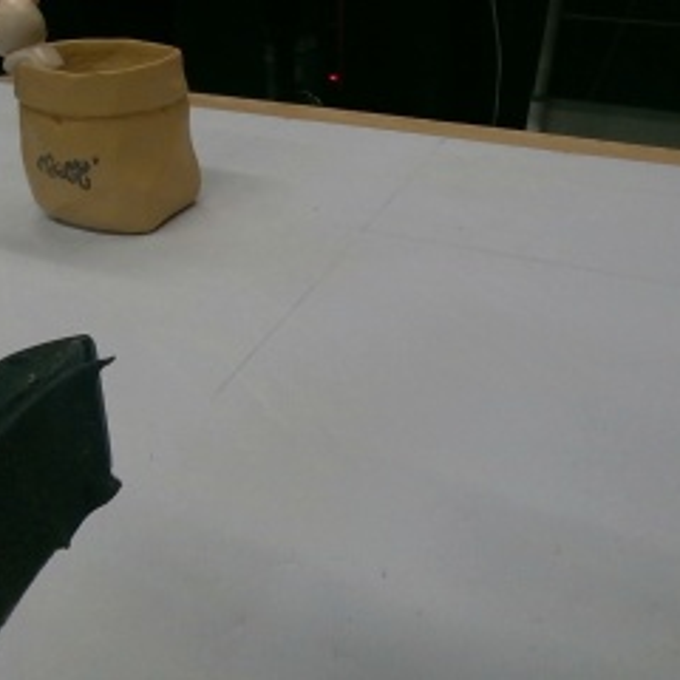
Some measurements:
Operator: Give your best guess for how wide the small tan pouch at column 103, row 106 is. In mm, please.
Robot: 78
